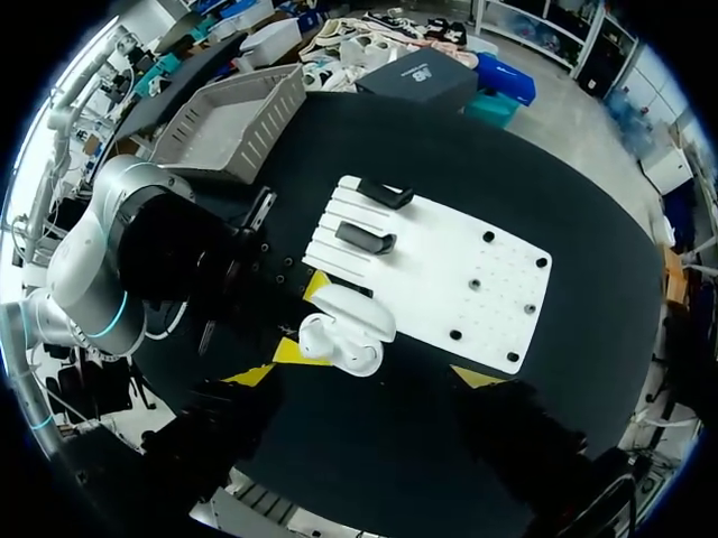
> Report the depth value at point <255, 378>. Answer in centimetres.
It's roughly 8.8 cm from the lens.
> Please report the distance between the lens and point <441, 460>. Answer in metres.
Its depth is about 0.233 m.
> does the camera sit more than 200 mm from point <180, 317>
Yep
